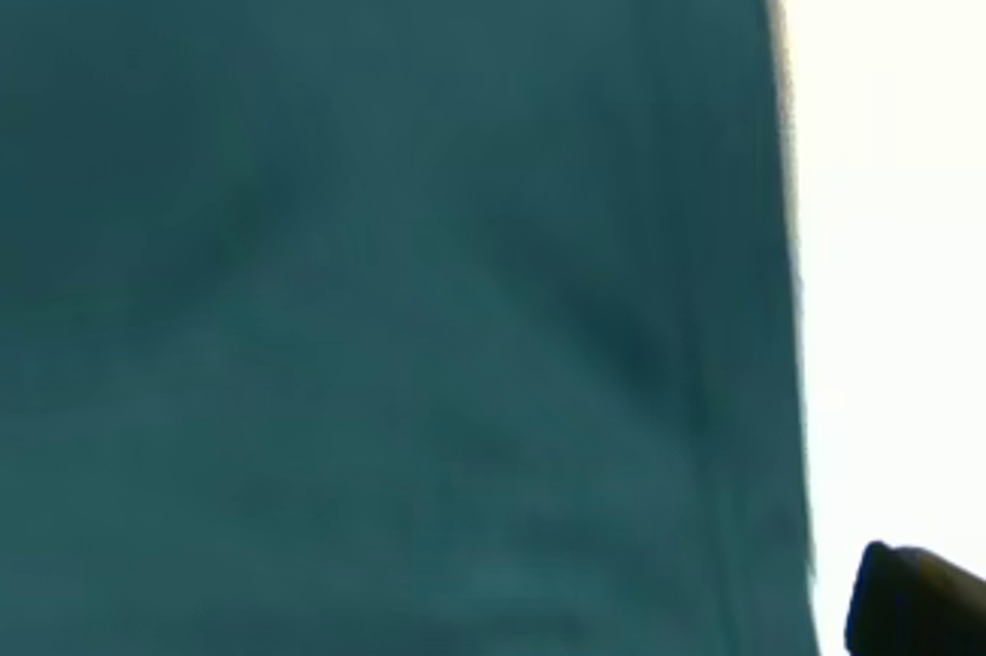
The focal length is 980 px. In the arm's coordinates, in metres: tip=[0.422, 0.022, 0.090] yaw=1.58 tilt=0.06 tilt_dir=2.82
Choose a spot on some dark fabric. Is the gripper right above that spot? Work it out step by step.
Dark fabric: pixel (113, 137)
Where the gripper would land: (394, 220)
Error right in the image: about -0.053 m
Error up in the image: about 0.015 m
Image right, in the arm's axes = (cos(yaw), sin(yaw)) = (cos(1.58), sin(1.58)) = (-0.009, 1.000)
Image up, in the arm's axes = (-sin(yaw), cos(yaw)) = (-1.000, -0.009)
Move = error right * image right + error up * image up = -0.053 * (-0.009, 1.000) + 0.015 * (-1.000, -0.009) = (-0.015, -0.053) m
New position = tip + move = (0.422, 0.022) + (-0.015, -0.053) = (0.407, -0.031) m
Length of the move = sqrt((-0.015)^2 + (-0.053)^2) = 0.055 m
Lined up (within 0.02 m)? 0.055 >= 0.02, so no
